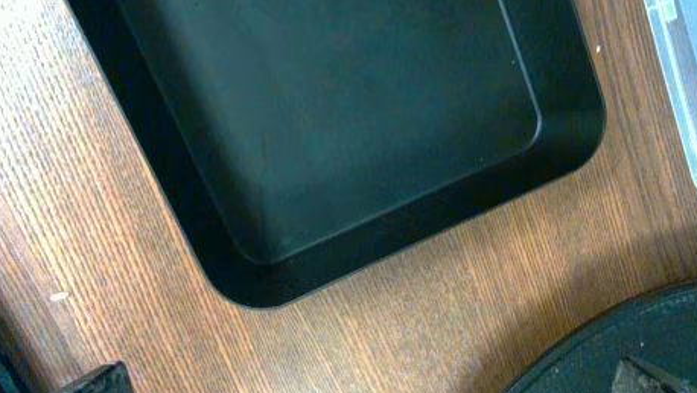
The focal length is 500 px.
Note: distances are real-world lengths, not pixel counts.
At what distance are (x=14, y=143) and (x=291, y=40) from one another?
131 mm

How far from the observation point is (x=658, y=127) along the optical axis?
0.866 feet

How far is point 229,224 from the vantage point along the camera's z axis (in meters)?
0.240

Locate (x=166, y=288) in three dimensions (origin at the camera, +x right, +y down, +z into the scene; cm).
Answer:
(-8.7, 4.4, 24.2)

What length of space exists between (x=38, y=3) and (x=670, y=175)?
327 millimetres

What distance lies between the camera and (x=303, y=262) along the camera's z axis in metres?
0.238

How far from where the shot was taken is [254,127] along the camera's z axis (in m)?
0.237

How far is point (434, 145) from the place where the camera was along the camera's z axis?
24.8 centimetres

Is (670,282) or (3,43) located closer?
(3,43)

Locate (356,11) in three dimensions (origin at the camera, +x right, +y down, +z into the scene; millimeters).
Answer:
(4, -88, 237)

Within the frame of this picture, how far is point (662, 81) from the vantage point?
26.1 cm

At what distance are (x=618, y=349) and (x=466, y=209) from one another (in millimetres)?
135

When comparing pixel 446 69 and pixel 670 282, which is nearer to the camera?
pixel 446 69

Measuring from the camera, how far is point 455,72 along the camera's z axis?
0.246m

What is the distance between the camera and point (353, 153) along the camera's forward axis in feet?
0.800

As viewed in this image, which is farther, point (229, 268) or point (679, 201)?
point (679, 201)

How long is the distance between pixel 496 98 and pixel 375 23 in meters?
0.072

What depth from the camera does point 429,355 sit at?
262 mm

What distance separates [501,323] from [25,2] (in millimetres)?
274

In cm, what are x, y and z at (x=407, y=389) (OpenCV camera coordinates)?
(3.2, 10.4, 26.3)

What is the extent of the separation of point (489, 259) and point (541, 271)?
32 mm
